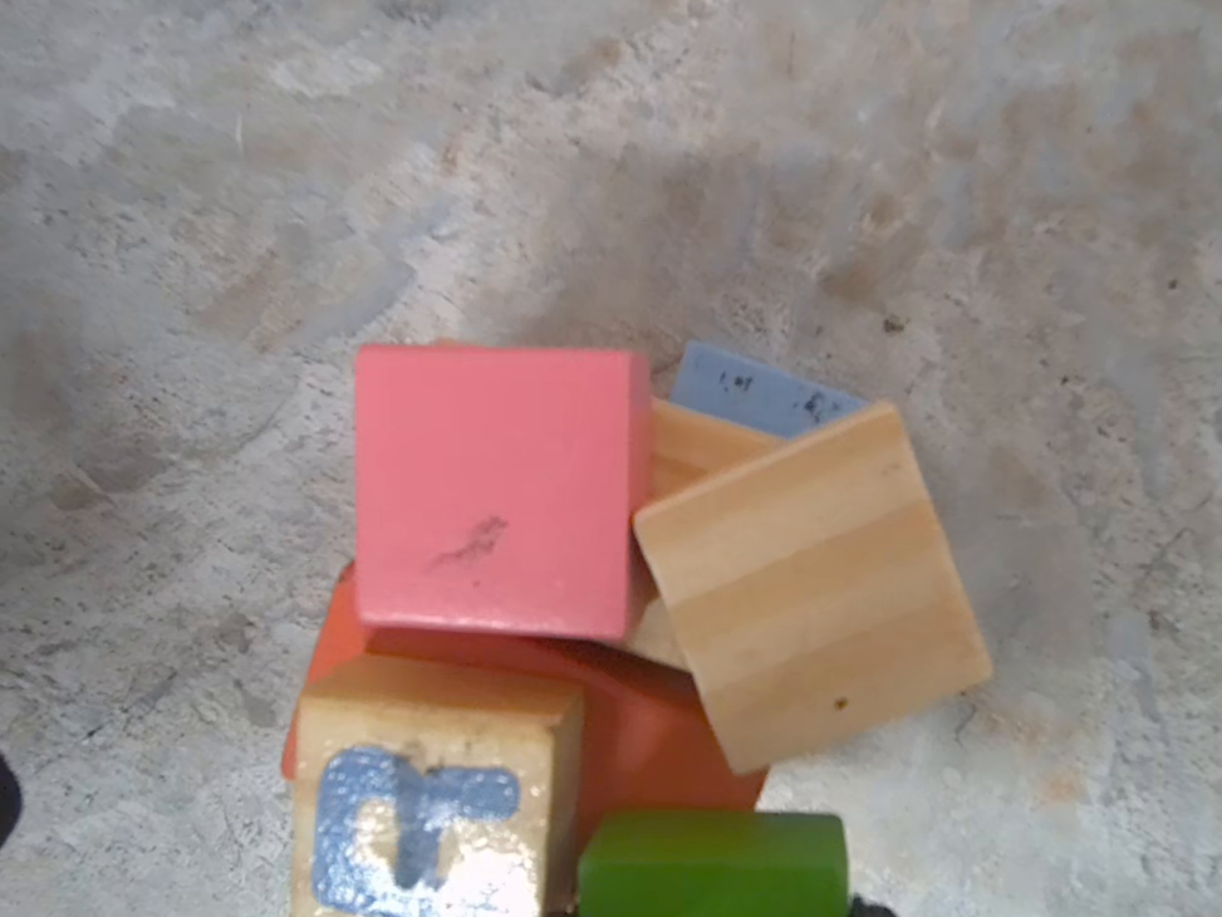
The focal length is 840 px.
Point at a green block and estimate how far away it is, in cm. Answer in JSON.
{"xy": [708, 893], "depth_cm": 8.4}
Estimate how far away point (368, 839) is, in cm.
9.6
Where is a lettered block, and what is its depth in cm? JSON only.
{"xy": [432, 751], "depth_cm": 9.4}
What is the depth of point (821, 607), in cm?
9.0
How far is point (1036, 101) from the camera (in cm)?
12.5
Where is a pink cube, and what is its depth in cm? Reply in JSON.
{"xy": [500, 442], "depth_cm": 9.1}
